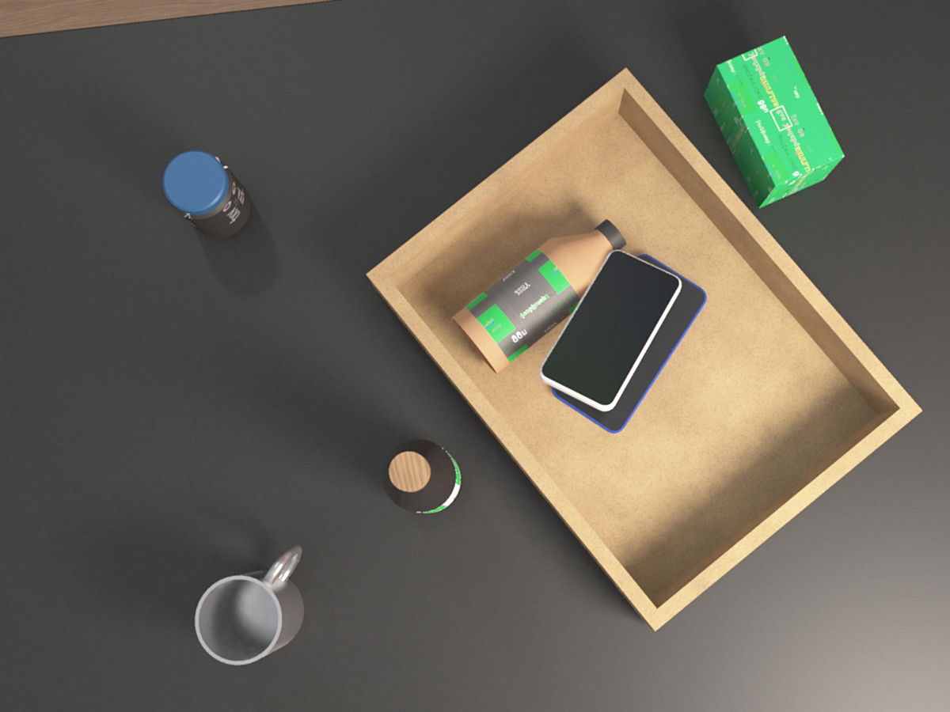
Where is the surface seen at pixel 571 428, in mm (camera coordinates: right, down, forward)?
(90, 67, 1188)

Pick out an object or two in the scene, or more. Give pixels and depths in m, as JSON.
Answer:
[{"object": "box", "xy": [772, 122], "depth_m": 1.137}, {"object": "jar", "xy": [206, 193], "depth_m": 1.127}]

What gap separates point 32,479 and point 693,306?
640mm

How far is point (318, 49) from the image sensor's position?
1.247m

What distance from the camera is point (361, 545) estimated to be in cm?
118.4

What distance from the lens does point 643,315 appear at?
1.130 metres

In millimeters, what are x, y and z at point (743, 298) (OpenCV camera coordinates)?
(252, -54, 1198)

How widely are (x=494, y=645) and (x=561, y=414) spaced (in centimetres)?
22.0

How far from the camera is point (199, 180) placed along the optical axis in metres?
1.128

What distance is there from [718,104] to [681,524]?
39.1 centimetres

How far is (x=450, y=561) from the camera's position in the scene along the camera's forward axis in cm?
118.0

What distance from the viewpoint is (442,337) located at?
1.203m

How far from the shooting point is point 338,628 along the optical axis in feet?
3.857

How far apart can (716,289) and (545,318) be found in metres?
0.174

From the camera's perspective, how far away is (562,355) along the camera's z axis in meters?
1.112
